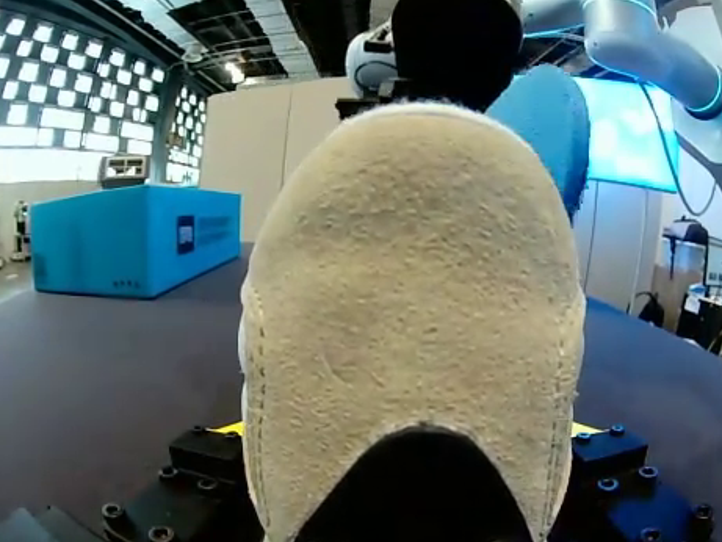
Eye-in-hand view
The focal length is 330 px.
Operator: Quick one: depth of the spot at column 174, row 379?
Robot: Looks like 189 mm.
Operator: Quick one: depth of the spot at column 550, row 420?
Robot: Looks like 45 mm.
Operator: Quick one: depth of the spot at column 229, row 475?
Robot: Looks like 63 mm.
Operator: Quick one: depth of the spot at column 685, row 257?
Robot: Looks like 1707 mm.
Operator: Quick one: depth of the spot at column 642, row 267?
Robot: Looks like 2033 mm.
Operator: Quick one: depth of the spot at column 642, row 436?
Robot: Looks like 118 mm.
